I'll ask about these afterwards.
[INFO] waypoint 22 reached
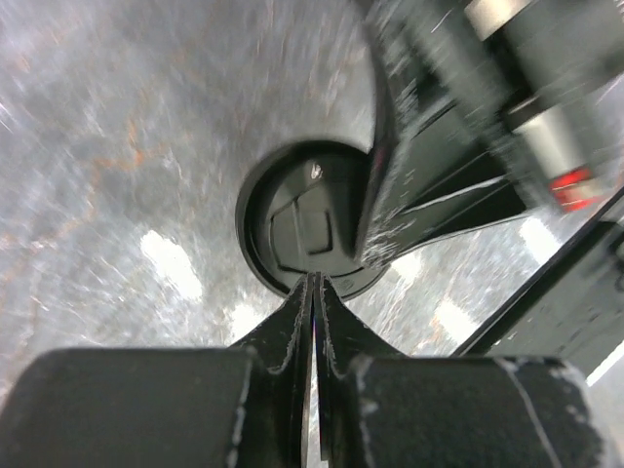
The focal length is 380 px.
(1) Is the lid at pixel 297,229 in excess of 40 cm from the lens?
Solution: no
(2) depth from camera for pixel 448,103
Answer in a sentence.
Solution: The depth is 11.8 cm.
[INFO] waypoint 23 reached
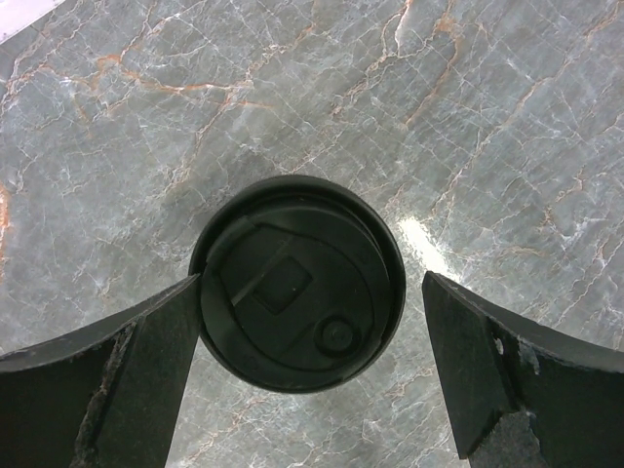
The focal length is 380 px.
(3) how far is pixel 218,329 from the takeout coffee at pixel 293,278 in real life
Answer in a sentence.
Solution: It comes to 3.5 cm.
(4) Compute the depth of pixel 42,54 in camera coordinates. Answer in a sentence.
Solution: The depth is 22.6 cm.
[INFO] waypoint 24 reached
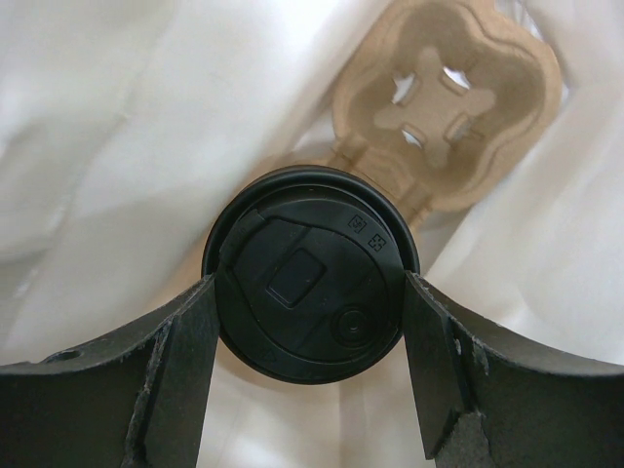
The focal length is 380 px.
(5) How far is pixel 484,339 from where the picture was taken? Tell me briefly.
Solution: 8.4 cm, roughly.
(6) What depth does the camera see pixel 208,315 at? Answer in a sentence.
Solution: The camera is 12.4 cm from pixel 208,315.
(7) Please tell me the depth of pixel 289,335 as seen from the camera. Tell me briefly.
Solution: Estimated at 14.5 cm.
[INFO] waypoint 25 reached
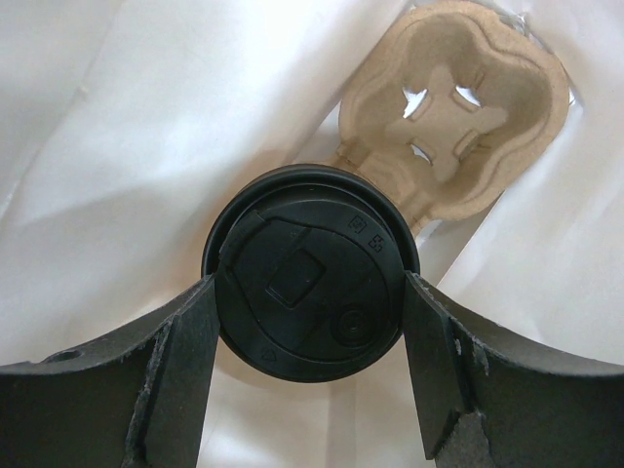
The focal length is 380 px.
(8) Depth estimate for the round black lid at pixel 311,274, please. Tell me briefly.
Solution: 14.2 cm.
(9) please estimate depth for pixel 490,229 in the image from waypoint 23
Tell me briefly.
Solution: 25.4 cm.
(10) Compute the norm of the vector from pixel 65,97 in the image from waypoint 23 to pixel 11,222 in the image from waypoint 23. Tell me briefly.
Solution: Best guess: 8.4 cm.
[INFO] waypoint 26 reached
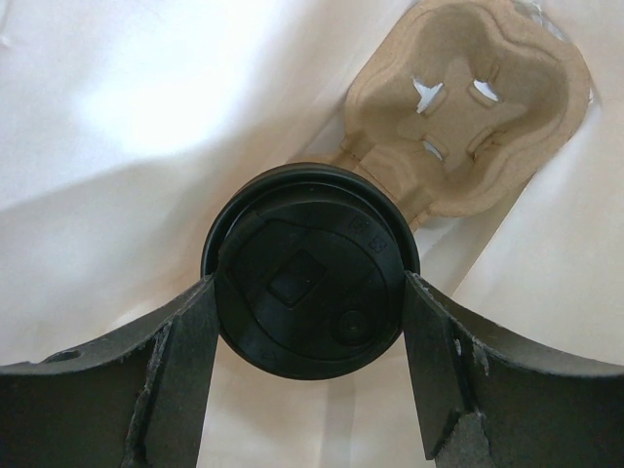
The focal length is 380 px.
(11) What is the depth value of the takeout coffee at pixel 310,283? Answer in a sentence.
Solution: The takeout coffee at pixel 310,283 sits about 14.2 cm away.
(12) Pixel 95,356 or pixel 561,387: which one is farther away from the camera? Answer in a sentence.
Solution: It would be pixel 95,356.
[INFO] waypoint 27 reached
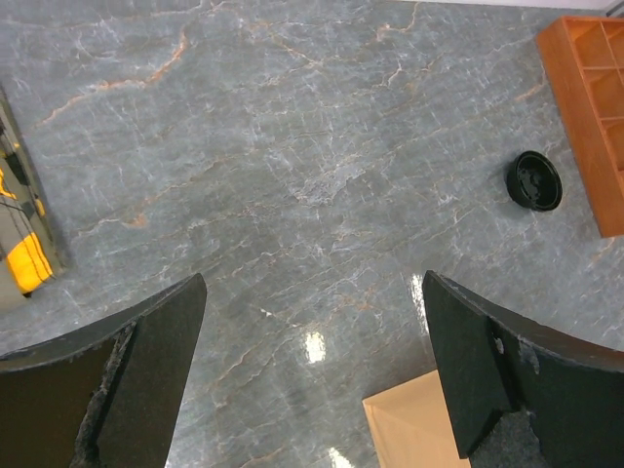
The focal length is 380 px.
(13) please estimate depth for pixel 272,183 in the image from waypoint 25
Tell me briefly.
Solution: Depth: 14.4 cm.
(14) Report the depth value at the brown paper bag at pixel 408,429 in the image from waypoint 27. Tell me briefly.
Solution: Roughly 32.8 cm.
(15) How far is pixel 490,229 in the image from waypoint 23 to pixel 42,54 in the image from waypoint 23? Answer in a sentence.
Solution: It's about 29.9 cm.
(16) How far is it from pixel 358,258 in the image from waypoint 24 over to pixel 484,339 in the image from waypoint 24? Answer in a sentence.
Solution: They're about 6.2 cm apart.
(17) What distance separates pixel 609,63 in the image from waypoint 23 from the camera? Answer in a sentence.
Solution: The depth is 25.0 cm.
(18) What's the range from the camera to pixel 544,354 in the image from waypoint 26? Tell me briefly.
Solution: Around 7.4 cm.
